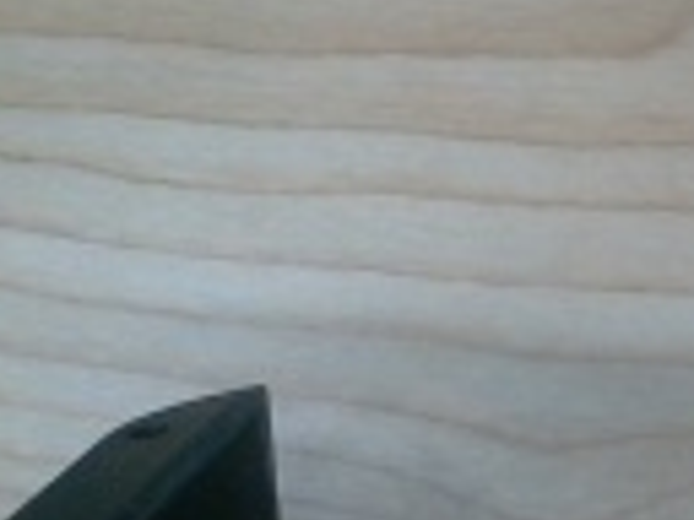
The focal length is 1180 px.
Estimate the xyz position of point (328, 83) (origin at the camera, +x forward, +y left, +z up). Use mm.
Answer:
(148, 1, 21)

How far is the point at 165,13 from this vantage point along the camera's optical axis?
161mm

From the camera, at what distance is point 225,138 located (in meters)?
0.15

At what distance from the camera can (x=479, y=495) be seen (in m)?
0.11

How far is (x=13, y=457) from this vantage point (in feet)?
0.41

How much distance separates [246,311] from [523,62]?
0.04 meters

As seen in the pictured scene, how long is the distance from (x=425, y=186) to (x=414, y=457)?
0.03m

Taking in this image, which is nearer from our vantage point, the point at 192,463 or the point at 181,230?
the point at 192,463

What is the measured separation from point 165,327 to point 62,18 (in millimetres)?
52

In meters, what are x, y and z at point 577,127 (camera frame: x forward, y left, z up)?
(0.136, -0.027, 0.015)

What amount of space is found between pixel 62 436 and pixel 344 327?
0.03 meters

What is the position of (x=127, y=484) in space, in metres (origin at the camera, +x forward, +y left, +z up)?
(0.077, 0.013, -0.014)

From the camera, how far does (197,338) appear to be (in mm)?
129

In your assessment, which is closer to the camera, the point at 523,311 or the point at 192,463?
the point at 192,463

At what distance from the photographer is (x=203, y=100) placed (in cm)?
15.0

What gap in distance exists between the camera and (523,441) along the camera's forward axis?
11.4 cm

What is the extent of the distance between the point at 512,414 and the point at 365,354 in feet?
0.06

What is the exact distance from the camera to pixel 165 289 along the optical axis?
0.13 metres

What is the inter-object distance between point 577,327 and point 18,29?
0.08m

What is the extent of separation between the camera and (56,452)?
125 mm
